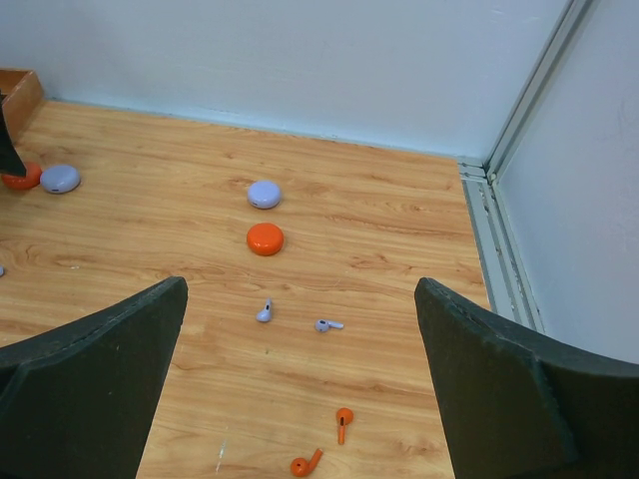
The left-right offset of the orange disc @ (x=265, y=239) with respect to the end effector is 2.4 inches left.
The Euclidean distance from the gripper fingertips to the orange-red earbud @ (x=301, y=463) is 10.7 inches.
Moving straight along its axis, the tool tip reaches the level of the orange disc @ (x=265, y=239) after 9.7 inches.
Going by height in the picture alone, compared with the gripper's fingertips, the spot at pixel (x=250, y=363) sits lower.
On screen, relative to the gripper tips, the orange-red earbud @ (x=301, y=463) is lower.
